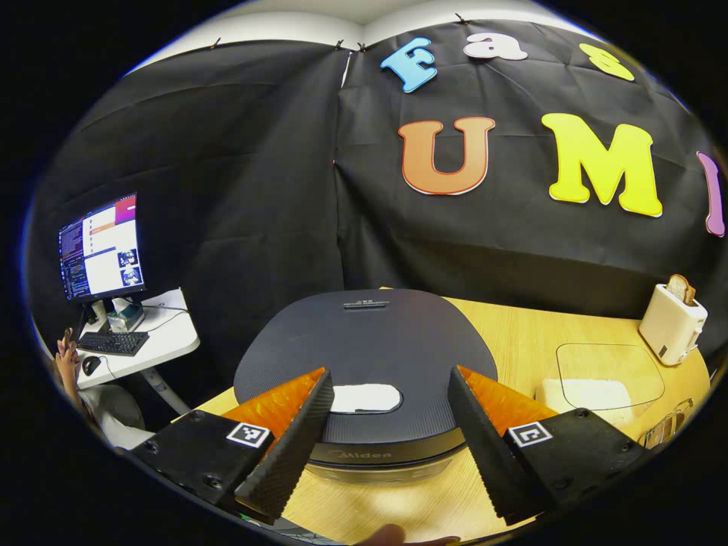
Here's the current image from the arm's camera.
In camera coordinates, the surface at column 538, row 205 has a depth of 17.5 inches.
In camera coordinates, the dark-lidded rice cooker at column 368, row 357 has a depth of 6.4 inches.
In camera coordinates, the pale lid button at column 365, row 397 has a depth of 5.0 inches.
In camera coordinates, the surface at column 459, row 391 has a depth of 4.2 inches.
In camera coordinates, the surface at column 221, row 380 has a depth of 31.7 inches.
In camera coordinates, the surface at column 484, row 207 has a depth of 21.3 inches.
The distance from the camera to the surface at column 412, row 159 exceeds that to the surface at column 561, row 335 by 10.3 inches.
Along the camera's viewing axis, the surface at column 390, row 241 is 29.9 inches out.
